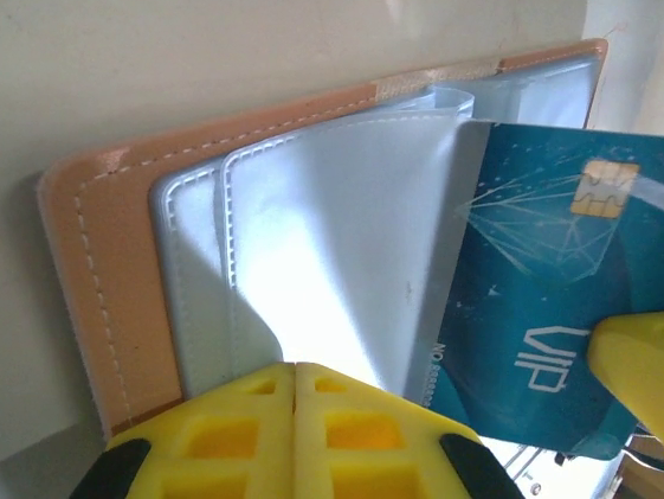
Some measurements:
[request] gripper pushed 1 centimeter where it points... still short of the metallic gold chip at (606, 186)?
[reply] yes
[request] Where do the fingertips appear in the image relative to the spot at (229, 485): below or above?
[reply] above
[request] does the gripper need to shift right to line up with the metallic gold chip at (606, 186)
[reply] yes
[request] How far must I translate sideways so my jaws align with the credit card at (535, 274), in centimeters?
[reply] right: 5.8 centimeters
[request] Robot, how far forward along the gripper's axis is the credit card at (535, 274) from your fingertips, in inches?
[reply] 1.0 inches
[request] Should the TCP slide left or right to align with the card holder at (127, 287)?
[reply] left
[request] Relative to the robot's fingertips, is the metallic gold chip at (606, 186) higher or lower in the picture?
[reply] higher
